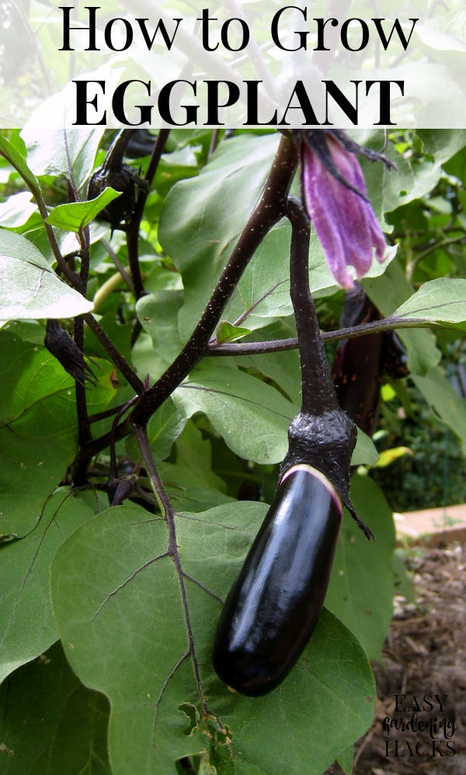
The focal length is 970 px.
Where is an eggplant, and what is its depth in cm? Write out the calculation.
Position in the image: (280, 585)
Edges: (241, 692), (320, 473)
Size in pixels = √((320 − 241)² + (692 − 473)²) = 233 px
True size ≈ 6.6 cm
Distance = focal length × true size ÷ size in pixels = 970 × 6.6 ÷ 233 = 27.5 cm
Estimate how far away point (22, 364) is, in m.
0.389
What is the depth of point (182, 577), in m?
0.320
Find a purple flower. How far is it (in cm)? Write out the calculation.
Position in the image: (339, 202)
Edges: (322, 129), (358, 277)
Size in pixels = √((358 − 322)² + (277 − 129)²) = 152 px
True size ≈ 3.6 cm
Distance = focal length × true size ÷ size in pixels = 970 × 3.6 ÷ 152 = 23.0 cm
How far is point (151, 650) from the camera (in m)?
0.301
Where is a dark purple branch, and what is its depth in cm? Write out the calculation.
Position in the image: (226, 281)
Edges: (144, 423), (293, 143)
Size in pixels = √((293 − 144)² + (423 − 143)²) = 317 px
True size ≈ 9.6 cm
Distance = focal length × true size ÷ size in pixels = 970 × 9.6 ÷ 317 = 29.4 cm
